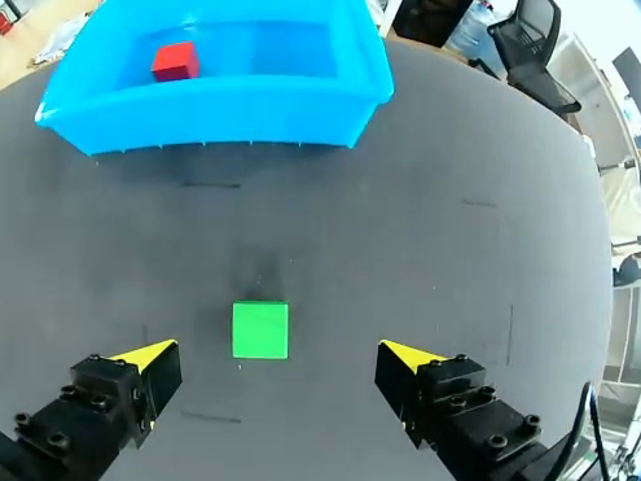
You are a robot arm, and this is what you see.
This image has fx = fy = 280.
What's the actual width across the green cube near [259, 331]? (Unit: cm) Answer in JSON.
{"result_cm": 2.9}
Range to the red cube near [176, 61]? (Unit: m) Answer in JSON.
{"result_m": 0.153}
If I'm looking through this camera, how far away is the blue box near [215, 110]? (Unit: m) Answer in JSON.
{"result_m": 0.138}
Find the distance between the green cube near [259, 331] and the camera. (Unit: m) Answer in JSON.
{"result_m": 0.135}
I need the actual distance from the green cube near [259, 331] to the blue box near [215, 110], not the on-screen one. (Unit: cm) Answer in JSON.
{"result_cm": 12.4}
